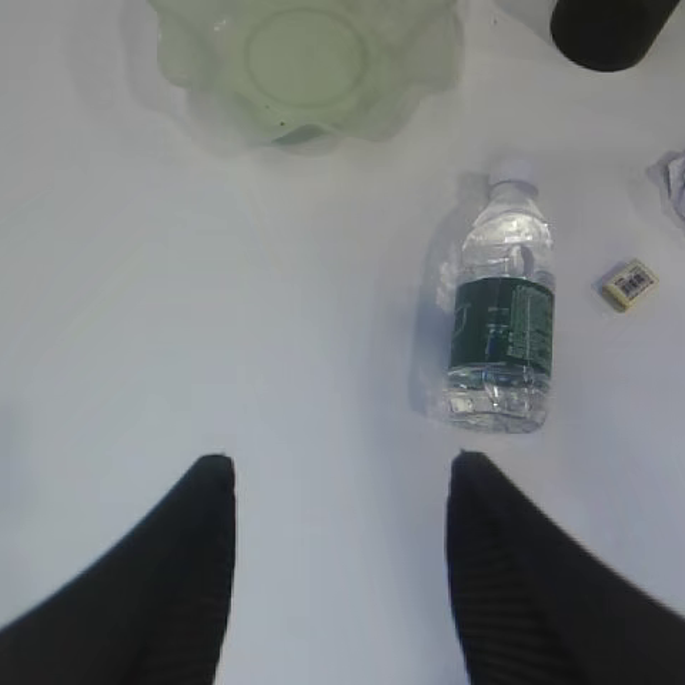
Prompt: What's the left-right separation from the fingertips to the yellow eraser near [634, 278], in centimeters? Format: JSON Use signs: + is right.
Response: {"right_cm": 19.8}

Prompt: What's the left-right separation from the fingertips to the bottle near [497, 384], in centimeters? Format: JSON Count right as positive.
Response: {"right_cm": 9.2}

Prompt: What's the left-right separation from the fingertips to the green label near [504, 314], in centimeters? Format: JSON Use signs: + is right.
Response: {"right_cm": 9.8}

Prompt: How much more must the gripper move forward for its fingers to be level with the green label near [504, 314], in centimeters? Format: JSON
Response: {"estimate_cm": 28.2}

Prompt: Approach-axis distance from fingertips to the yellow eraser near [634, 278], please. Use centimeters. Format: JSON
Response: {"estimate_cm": 34.8}

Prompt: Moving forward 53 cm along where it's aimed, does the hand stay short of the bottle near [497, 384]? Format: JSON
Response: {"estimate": false}

